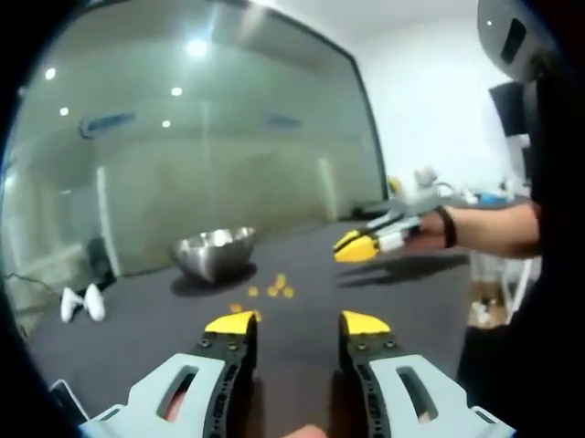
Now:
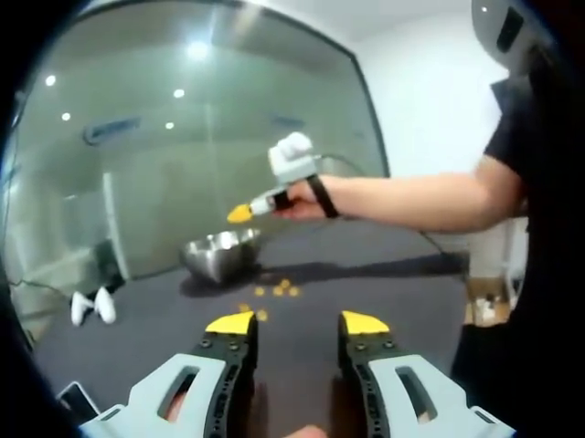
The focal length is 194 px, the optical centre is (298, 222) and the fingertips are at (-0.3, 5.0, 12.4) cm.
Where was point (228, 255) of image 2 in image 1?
[221, 253]
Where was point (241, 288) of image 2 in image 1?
[234, 288]
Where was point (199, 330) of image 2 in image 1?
[195, 330]
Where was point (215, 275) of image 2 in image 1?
[207, 273]
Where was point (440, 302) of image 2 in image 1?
[442, 303]
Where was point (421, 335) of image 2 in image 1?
[423, 335]
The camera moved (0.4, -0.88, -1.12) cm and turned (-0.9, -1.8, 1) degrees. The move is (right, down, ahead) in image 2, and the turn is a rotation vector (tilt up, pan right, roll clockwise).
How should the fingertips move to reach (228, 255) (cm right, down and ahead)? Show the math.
In image 1: (221, 253)
Lens distortion: small
Corrected for the turn = (221, 253) rotated by (0.9, 1.8, -1) degrees = (229, 251)
Shift in y = 251 − 255 = -4 px, too small to triangulate
Depth ≈ 32.8 cm
Right of the camera ≈ -12.5 cm
Down from the camera ≈ 5.9 cm
From the fingertips = (right, down, depth) − fingertips = (-12.5, 5.9, 32.8) − (-0.3, 5.0, 12.4) = (-12.2, 0.9, 20.4) cm
Between the fingers? no
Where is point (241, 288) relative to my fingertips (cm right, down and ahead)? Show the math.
In image 1: (234, 288)
Lens distortion: small
Corrected for the turn = (234, 288) rotated by (0.9, 1.8, -1) degrees = (242, 285)
Shift in y = 285 − 288 = -3 px, too small to triangulate
Depth ≈ 34.7 cm
Right of the camera ≈ -11.0 cm
Down from the camera ≈ 12.8 cm
From the fingertips = (right, down, depth) − fingertips = (-11.0, 12.8, 34.7) − (-0.3, 5.0, 12.4) = (-10.7, 7.8, 22.3) cm
Between the fingers? no
